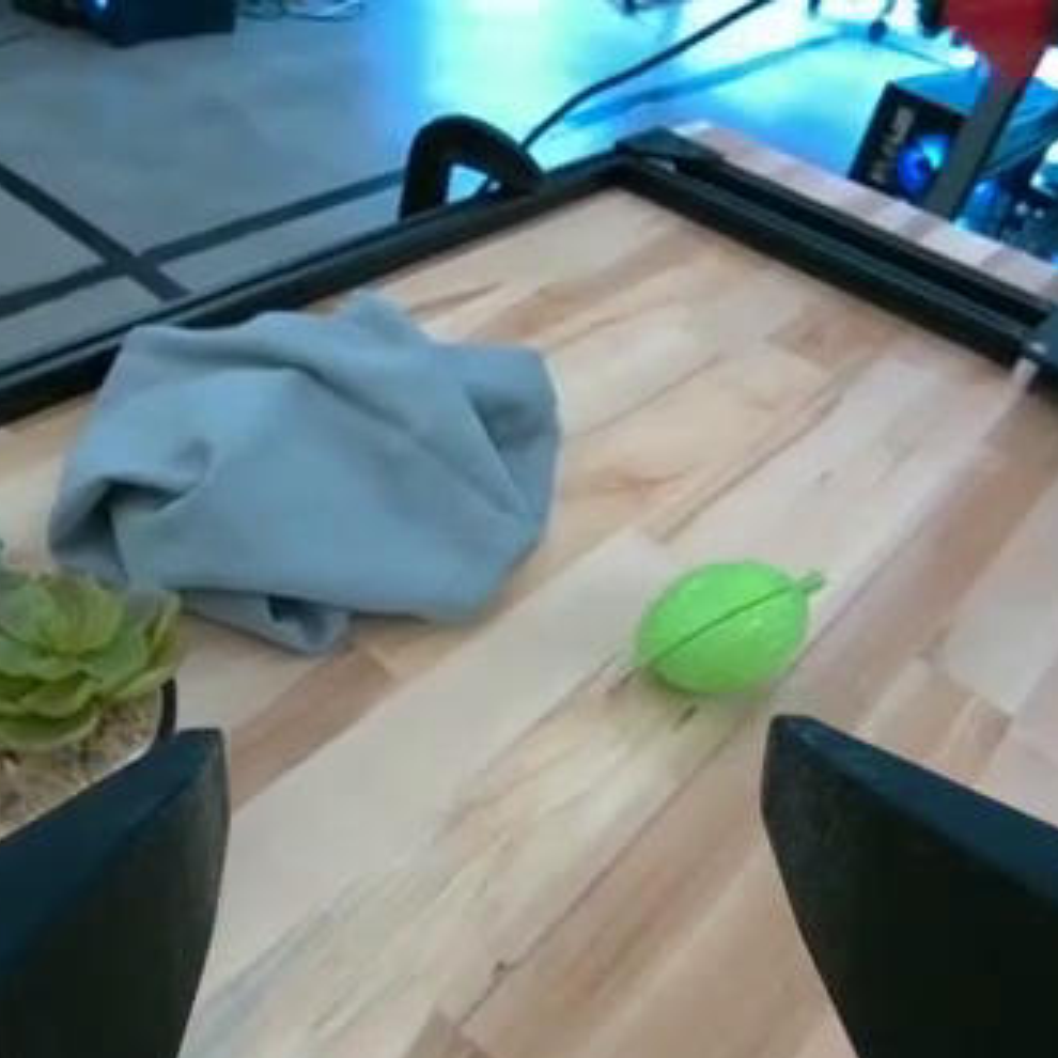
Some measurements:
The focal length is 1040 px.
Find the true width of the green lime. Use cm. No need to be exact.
6 centimeters.
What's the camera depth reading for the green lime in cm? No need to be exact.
39 centimeters.
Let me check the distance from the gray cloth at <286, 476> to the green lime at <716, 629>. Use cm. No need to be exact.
17 centimeters.
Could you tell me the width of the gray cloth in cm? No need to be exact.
20 centimeters.
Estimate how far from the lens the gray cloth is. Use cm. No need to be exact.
39 centimeters.
